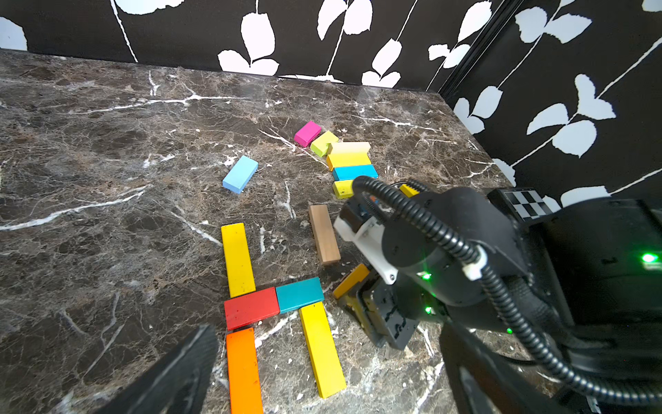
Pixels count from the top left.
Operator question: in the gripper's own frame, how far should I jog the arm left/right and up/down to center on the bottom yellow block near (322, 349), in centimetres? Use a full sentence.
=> The in-plane displacement from the gripper axis to the bottom yellow block near (322, 349) amounts to 0.3cm left and 18.4cm down.
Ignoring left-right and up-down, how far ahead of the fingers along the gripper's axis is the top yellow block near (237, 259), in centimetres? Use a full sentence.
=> The forward offset of the top yellow block near (237, 259) from the gripper's fingertips along the gripper's pointing direction is 17.2cm.
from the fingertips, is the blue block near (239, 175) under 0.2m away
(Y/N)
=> N
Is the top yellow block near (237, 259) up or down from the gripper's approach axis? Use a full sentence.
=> To aim directly at the top yellow block near (237, 259), the end effector must shift, in its own frame, down.
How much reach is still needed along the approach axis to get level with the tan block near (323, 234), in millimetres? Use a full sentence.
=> Depth-wise, along the approach, the tan block near (323, 234) lies in front of the fingers by 235mm.
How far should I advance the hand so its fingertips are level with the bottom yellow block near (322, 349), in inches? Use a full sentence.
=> The approach-axis offset between the TCP and the bottom yellow block near (322, 349) is 4.3in.
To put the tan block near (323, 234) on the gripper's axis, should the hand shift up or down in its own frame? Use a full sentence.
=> To aim directly at the tan block near (323, 234), the end effector must shift, in its own frame, down.
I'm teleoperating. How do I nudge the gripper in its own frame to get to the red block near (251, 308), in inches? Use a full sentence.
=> Using the gripper's own axes, the move from the fingertips to the red block near (251, 308) is 3.4in left, 5.6in down and 5.1in forward.
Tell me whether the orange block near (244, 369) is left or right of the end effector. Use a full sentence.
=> The orange block near (244, 369) lies to the gripper's left.
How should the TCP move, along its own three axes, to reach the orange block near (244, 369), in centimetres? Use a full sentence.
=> Using the gripper's own axes, the move from the fingertips to the orange block near (244, 369) is 8.5cm left, 16.9cm down and 8.0cm forward.
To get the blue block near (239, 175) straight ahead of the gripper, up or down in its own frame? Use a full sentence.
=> For pointing at the blue block near (239, 175), the required vertical shift in the gripper frame is down.
